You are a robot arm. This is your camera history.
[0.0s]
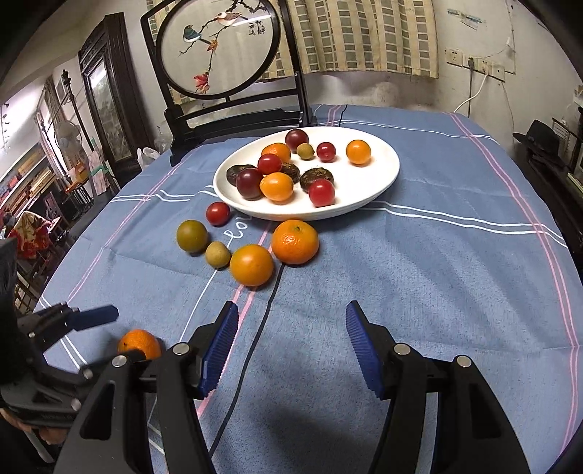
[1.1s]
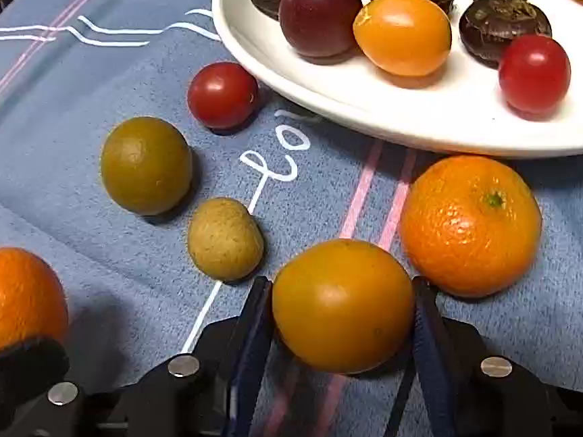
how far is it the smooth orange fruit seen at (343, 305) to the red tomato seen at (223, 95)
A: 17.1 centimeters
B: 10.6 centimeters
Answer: B
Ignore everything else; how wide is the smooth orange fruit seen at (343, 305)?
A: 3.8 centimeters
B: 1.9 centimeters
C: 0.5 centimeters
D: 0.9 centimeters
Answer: A
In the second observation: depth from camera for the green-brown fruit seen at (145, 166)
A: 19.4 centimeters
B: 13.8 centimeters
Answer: B
